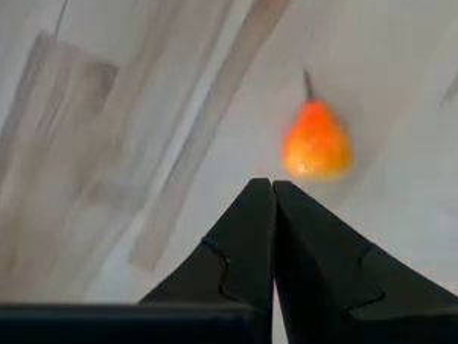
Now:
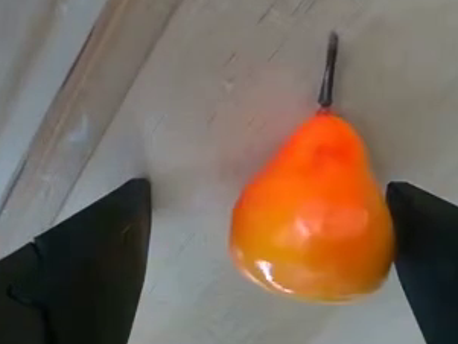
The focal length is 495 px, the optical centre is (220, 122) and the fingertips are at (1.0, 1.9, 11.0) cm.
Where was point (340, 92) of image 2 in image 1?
[316, 91]
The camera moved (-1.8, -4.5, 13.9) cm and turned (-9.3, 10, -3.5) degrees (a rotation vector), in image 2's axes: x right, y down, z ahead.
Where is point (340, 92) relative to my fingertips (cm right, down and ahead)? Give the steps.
Match in image 1: (316, 91)
Lens distortion: small
Corrected for the turn = (316, 91) rotated by (9.3, -10, 3.5) degrees = (234, 13)
Shift in x = 234 - 340 = -106 px
Pixels from centre = 234 - 220 = 14 px
Depth = (focal length * move right - pixels from centre * move ahead) / shift = (495 * (-1.8) - 14 * 13.9) / (-106) = (-891 - 194.6) / (-106) = -1085.6 / (-106) = 10.2 cm
Right of the camera = (x - centre x) * depth / focal length = (340 - 220) * 10.2 / 495 = 2.5 cm
Down from the camera = (y - centre y) * depth / focal length = (92 - 122) * 10.2 / 495 = -0.6 cm
Offset = (right, down, depth) - fingertips = (2.5, -0.6, 10.2) - (1.0, 1.9, 11.0) = (1.5, -2.5, -0.8) cm
Would closing now pinch that exact spot? no
